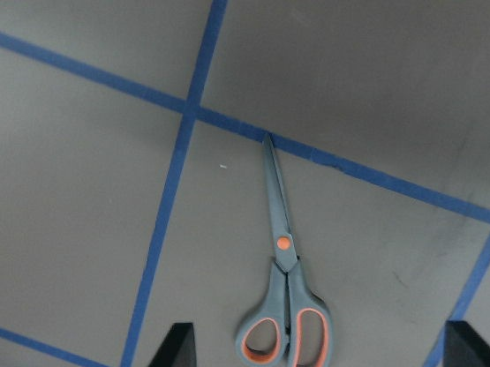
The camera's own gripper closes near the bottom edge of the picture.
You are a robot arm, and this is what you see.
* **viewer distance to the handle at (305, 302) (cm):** 31.2
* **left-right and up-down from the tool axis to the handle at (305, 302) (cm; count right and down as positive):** [0.3, 2.7]
